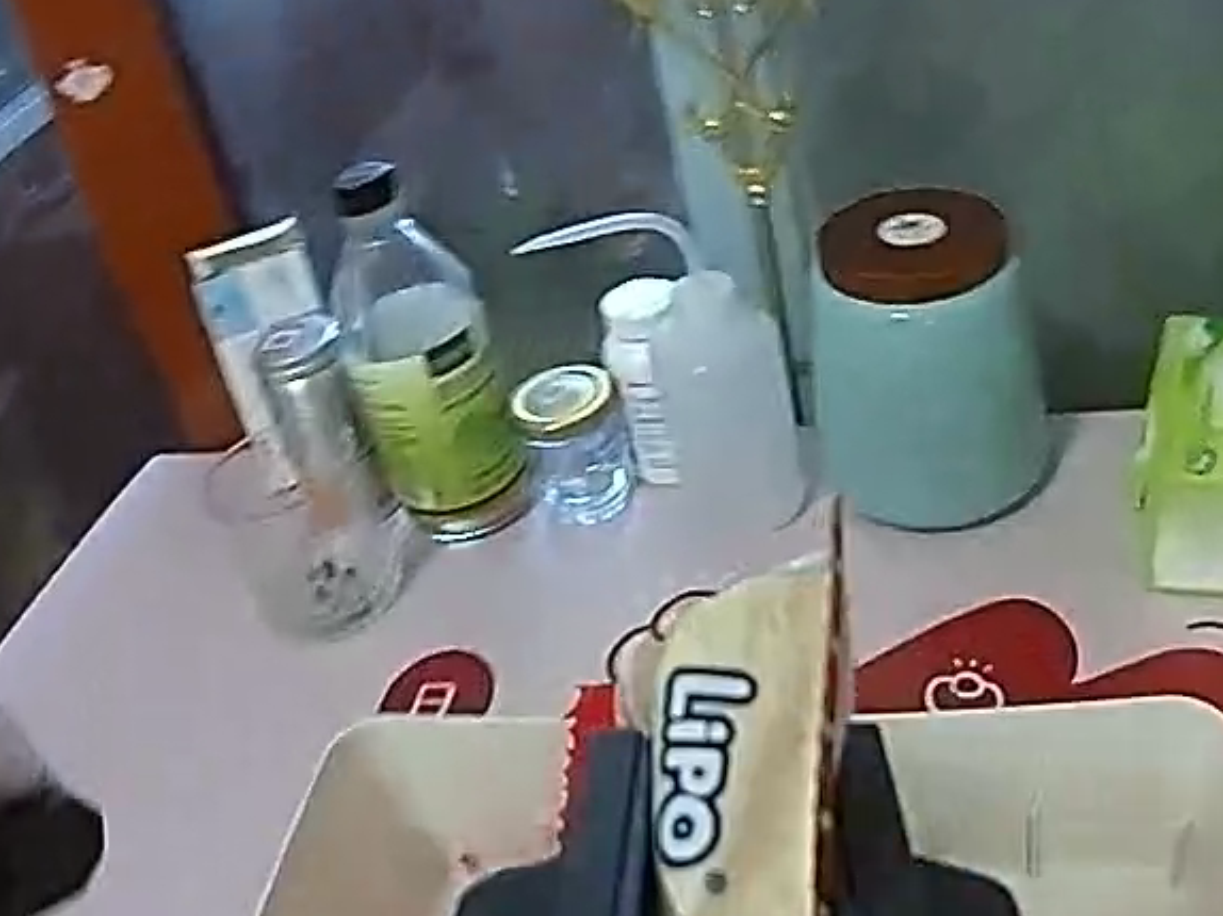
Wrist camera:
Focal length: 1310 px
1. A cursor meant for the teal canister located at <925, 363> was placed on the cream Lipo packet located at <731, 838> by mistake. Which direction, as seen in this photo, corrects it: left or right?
right
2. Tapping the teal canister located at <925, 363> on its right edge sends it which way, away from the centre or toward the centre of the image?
toward the centre
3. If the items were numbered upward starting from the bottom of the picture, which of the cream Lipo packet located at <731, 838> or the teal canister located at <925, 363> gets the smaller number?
the cream Lipo packet
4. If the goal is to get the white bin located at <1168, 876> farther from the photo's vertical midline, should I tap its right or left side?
left
